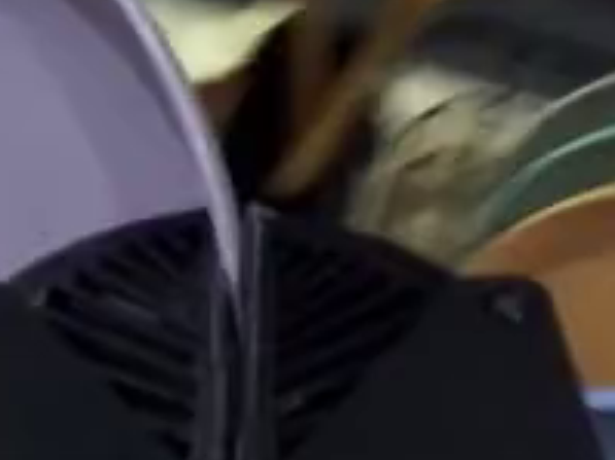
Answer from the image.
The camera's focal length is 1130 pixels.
- distance from pixel 523,263 to pixel 177,239 (cm): 28.7
- depth reading for pixel 548,84 (cm): 172.4
- sensor-to-pixel 381,263 distance (cm): 16.7
- depth to pixel 91,202 (cm): 21.5
- pixel 381,396 z distance from camera (cm): 14.3
- pixel 177,239 depth estimate (cm): 17.2
